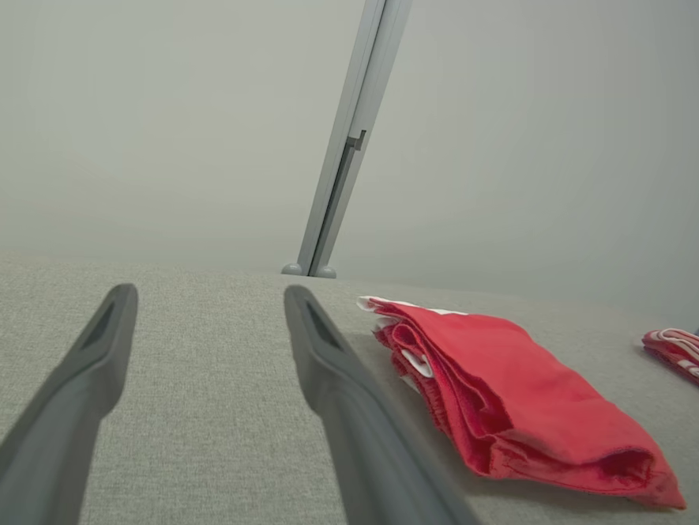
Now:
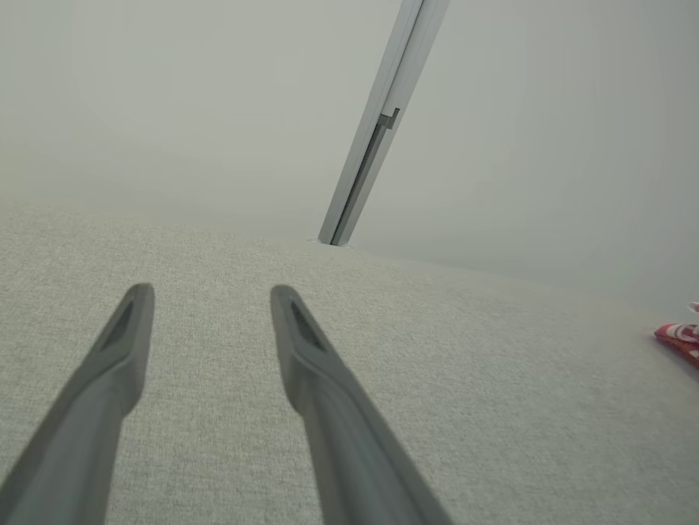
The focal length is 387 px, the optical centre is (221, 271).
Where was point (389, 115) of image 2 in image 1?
[356, 137]
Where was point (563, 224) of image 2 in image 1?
[540, 232]
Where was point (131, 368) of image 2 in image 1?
on the gripper
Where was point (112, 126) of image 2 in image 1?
[78, 167]
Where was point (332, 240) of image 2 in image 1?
[312, 265]
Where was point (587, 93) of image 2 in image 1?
[550, 102]
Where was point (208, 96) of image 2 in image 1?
[174, 132]
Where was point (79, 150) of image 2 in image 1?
[46, 194]
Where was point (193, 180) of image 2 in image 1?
[165, 216]
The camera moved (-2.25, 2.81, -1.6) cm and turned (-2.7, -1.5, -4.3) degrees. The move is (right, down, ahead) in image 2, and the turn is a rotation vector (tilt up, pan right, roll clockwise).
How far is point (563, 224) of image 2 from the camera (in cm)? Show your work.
Match in image 1: (540, 232)
Lens distortion: too large to triangulate
Estimated depth: about 74.5 cm
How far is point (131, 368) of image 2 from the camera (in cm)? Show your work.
Match in image 1: it moves with the camera, so can't triangulate
Estimated depth: about 8.7 cm
